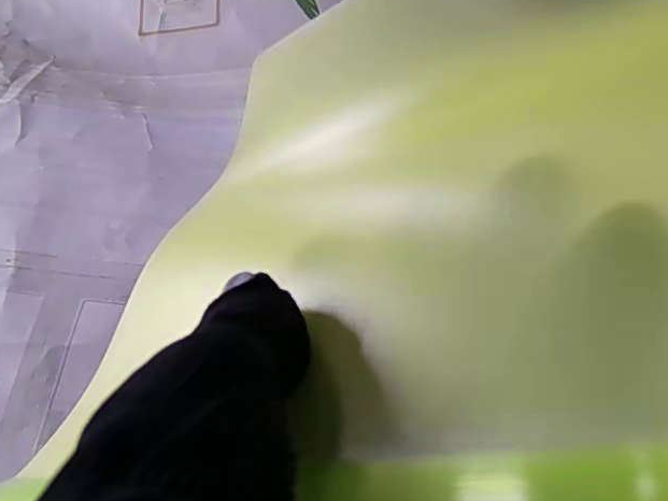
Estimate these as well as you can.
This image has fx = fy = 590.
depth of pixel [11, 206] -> about 686 mm
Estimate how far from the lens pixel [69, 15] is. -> about 847 mm
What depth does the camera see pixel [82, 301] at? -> about 634 mm
